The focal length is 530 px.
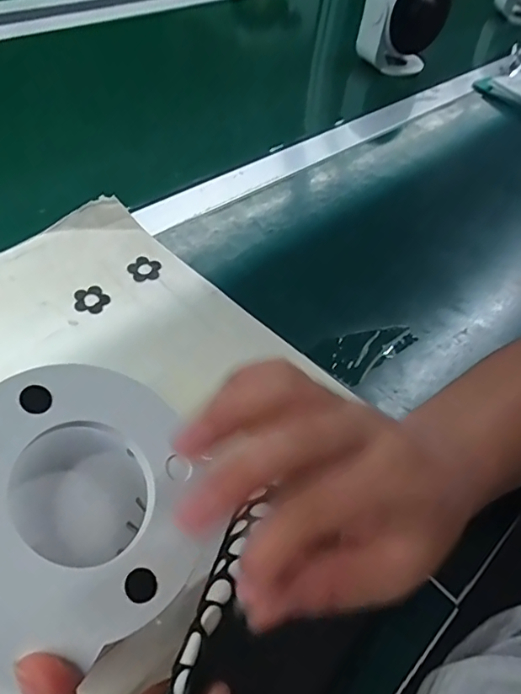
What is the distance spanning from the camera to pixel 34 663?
0.151 meters

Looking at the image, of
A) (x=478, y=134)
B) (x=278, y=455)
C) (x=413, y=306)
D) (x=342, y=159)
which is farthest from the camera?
(x=478, y=134)

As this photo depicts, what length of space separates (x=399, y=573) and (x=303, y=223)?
385 millimetres

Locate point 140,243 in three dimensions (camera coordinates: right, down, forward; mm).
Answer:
(-103, -88, 450)

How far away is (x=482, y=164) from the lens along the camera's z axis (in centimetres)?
62.3

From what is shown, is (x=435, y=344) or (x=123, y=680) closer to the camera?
(x=123, y=680)

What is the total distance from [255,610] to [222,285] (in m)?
0.300

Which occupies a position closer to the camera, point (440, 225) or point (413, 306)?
point (413, 306)

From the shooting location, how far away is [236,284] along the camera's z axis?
17.13 inches

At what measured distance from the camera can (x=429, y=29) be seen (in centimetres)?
78.6

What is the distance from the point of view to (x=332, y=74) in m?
1.222

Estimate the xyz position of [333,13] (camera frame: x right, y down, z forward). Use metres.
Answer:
(0.168, -0.768, 1.207)

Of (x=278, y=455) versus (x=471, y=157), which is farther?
(x=471, y=157)

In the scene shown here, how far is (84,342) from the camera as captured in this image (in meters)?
0.377

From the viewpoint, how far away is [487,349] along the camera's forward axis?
43.3cm

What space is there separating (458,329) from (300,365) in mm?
140

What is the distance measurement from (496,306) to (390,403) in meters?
0.157

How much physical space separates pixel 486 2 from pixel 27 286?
1.145 meters

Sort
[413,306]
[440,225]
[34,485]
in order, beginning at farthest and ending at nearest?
[440,225] → [413,306] → [34,485]

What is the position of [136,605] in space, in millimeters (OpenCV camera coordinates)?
(-40, 83, 173)

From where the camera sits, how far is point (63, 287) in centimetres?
41.1

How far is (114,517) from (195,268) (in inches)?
10.99

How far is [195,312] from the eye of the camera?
41.2 centimetres
